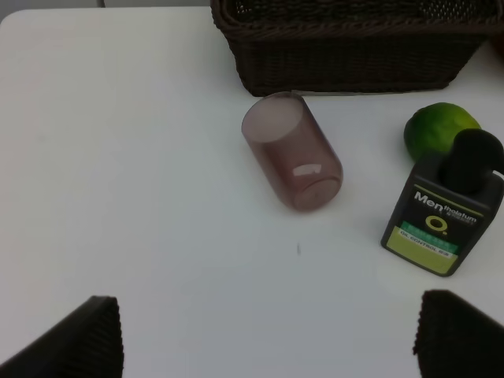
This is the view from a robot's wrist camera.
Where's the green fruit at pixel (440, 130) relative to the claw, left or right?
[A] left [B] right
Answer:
B
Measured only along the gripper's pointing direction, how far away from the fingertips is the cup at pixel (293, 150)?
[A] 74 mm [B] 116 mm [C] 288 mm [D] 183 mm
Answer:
C
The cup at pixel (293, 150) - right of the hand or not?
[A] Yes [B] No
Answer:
A
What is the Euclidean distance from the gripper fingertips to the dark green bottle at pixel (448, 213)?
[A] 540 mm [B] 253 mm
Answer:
B
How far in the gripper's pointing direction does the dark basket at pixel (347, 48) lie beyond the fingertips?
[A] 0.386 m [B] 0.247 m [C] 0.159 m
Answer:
A
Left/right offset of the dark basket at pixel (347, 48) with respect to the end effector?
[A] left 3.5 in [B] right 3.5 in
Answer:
B
